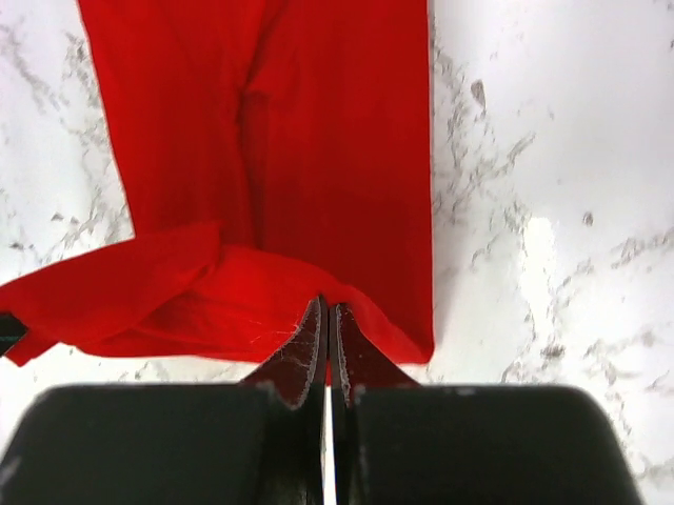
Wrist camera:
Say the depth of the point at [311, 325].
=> Roughly 12 centimetres.
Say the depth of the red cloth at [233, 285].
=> Roughly 20 centimetres.
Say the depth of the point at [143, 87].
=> Roughly 30 centimetres.
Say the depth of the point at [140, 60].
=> Roughly 29 centimetres.
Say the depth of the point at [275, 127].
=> Roughly 27 centimetres.
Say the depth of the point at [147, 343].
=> Roughly 21 centimetres.
